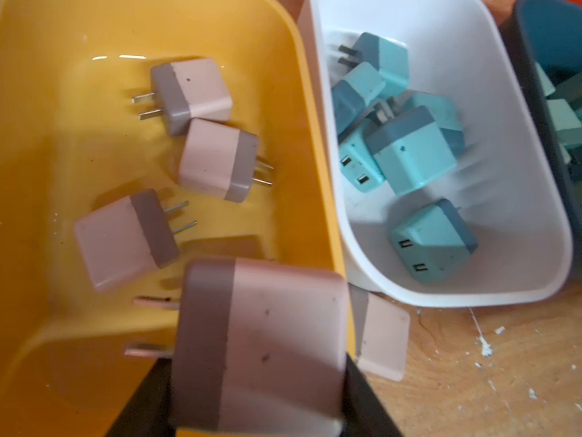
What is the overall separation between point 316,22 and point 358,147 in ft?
0.270

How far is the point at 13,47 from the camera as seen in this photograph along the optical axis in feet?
0.420

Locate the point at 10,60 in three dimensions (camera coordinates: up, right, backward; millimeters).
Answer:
(73, -139, -126)

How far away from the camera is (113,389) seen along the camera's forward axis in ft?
0.508

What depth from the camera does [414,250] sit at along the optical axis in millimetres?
226

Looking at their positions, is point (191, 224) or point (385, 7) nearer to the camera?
point (191, 224)

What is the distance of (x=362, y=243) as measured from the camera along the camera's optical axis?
0.760ft

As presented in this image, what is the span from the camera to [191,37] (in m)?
0.200

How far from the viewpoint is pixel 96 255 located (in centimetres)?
14.3

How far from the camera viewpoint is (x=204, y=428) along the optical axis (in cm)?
7.5

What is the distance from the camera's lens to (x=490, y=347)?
25.2cm

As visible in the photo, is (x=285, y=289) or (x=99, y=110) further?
(x=99, y=110)

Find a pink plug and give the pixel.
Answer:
[262, 345]

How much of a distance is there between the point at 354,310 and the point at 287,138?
10.6cm

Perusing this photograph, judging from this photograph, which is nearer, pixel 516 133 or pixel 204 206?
pixel 204 206

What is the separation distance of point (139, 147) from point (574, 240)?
0.295 meters

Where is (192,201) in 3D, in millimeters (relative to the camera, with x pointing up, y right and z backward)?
(11, -66, -193)

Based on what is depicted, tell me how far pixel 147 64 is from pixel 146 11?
34mm
